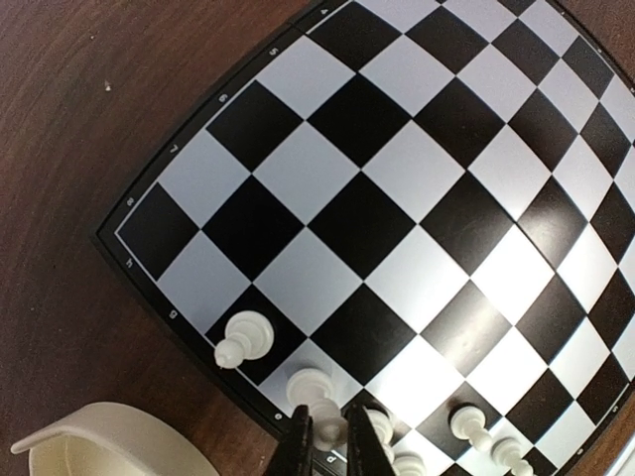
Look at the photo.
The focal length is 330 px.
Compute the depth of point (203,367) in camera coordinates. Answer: 13.1 centimetres
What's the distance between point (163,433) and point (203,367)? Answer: 5.5 centimetres
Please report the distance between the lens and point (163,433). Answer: 14.0 centimetres
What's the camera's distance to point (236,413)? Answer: 14.8 centimetres
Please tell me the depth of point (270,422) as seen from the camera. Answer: 13.1 centimetres
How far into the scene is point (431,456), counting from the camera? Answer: 12.8 centimetres
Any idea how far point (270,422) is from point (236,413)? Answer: 2.7 centimetres
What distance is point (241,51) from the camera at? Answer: 15.1 centimetres
